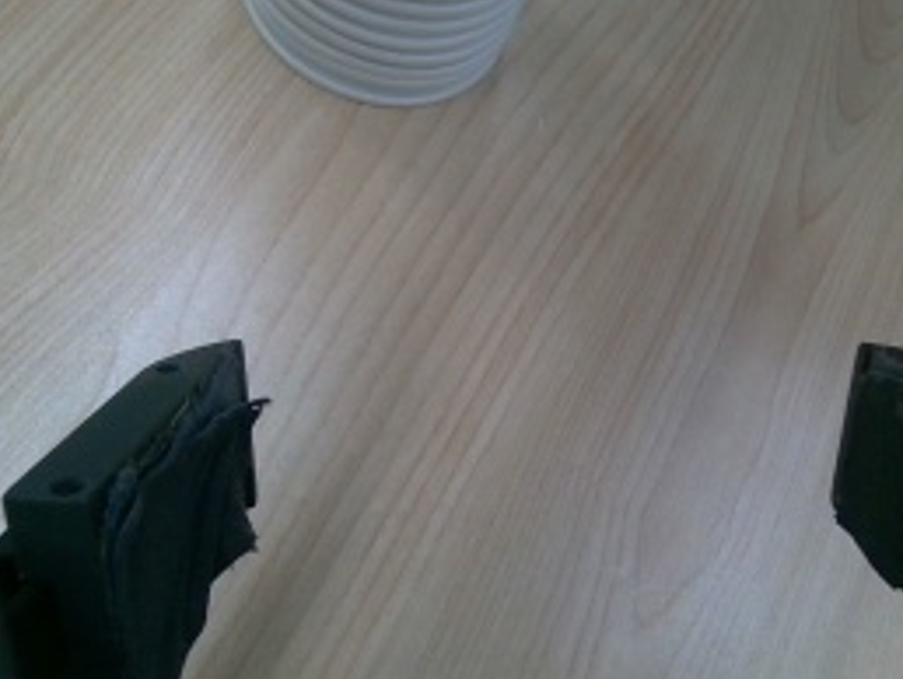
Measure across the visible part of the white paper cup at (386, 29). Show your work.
Physical span ≈ 6.2 cm
Endpoints: (260, 29), (512, 29)
Span in pixels = 512 - 260 = 252 px
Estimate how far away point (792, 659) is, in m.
0.18
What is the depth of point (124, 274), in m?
0.17
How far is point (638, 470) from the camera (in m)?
0.18
